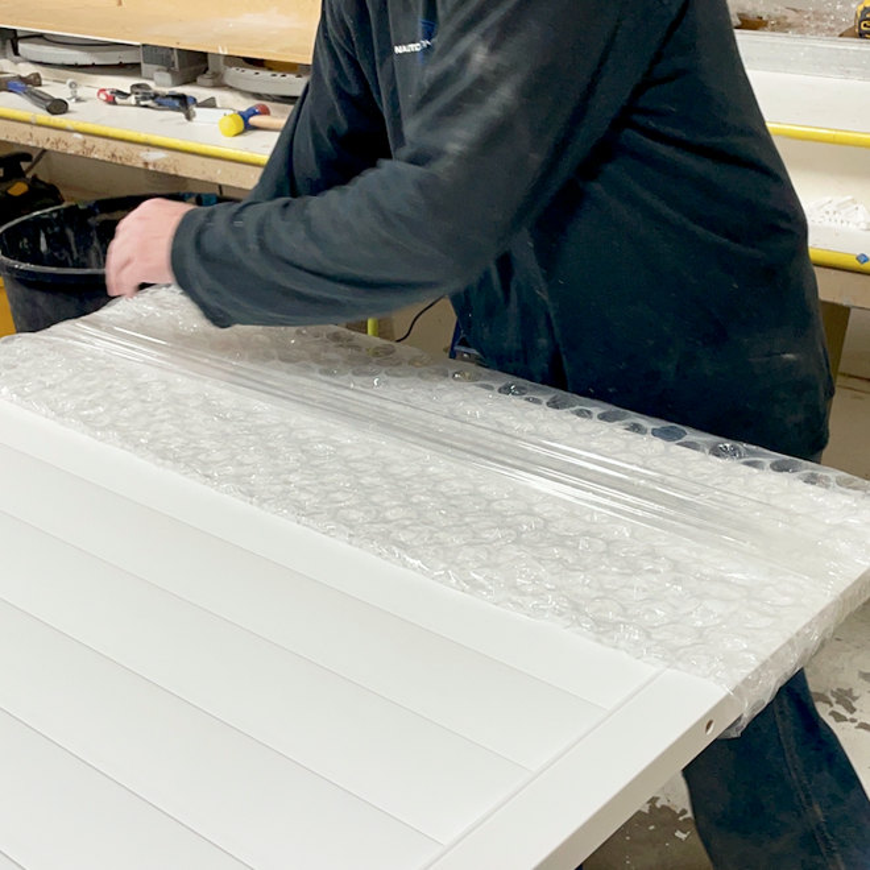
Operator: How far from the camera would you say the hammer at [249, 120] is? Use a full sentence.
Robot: The depth at the hammer at [249, 120] is 2.98 metres.
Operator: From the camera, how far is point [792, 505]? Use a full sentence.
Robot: The range from the camera to point [792, 505] is 1.89 metres.
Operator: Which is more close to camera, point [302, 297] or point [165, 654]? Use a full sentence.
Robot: Between point [165, 654] and point [302, 297], the nearer to the camera turns out to be point [165, 654].
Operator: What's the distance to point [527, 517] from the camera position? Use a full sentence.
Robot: The camera is separated from point [527, 517] by 1.88 metres.
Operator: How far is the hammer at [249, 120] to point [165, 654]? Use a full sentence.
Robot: Measured in 3D, the distance from the hammer at [249, 120] to point [165, 654] is 1.53 metres.
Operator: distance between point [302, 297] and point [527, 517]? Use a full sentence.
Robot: Point [302, 297] and point [527, 517] are 0.42 metres apart.
